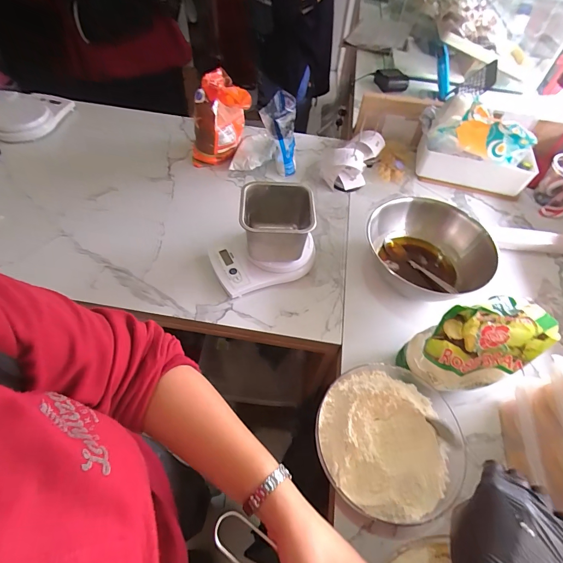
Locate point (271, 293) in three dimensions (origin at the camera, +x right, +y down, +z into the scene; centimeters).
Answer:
(-1.7, 2.1, 58.0)

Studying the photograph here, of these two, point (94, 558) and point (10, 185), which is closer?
point (94, 558)

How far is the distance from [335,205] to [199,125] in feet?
1.091

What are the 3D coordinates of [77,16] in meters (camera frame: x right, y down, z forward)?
(-0.668, -0.866, 1.063)

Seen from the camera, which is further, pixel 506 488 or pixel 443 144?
pixel 443 144

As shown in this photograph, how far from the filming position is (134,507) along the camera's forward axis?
0.721 ft

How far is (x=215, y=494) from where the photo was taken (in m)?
1.063

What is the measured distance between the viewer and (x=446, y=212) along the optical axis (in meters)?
0.563

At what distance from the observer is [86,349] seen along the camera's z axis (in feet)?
0.875

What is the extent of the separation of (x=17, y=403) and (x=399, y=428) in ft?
1.358

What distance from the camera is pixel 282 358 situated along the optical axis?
84.1 cm

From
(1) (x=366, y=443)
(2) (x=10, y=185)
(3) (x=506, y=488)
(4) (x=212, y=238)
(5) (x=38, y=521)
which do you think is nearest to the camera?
(5) (x=38, y=521)

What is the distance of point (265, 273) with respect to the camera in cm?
57.3

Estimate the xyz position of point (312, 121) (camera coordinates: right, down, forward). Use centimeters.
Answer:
(12.6, -64.1, 130.3)

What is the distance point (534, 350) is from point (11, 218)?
2.914 ft

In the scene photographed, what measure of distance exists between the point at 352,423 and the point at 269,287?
0.268 m

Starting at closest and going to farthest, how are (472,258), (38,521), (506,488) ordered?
(38,521)
(506,488)
(472,258)

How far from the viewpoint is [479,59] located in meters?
0.955

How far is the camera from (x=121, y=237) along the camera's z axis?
2.051ft

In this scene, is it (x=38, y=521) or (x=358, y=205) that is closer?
(x=38, y=521)

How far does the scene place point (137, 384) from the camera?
313 millimetres

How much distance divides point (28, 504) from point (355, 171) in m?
0.712

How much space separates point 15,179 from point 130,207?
0.935ft
